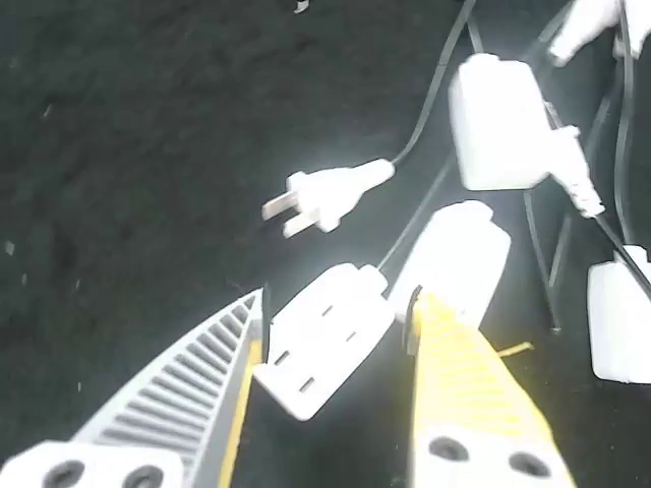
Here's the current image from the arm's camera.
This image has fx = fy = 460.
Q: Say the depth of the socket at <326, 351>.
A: 14.5 centimeters
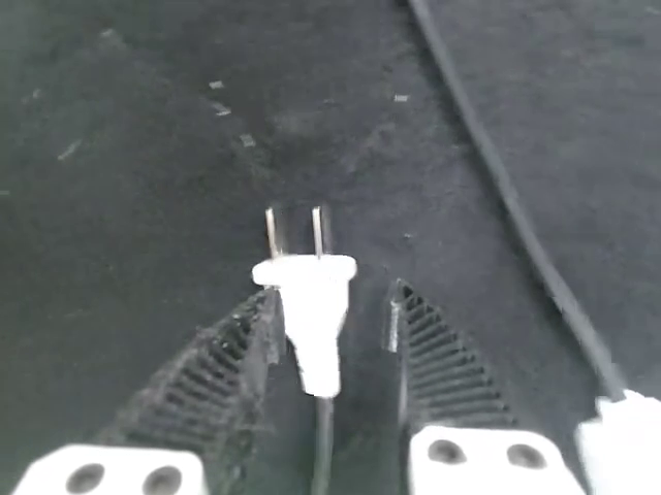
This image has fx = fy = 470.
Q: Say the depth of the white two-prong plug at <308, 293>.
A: 11.4 centimeters
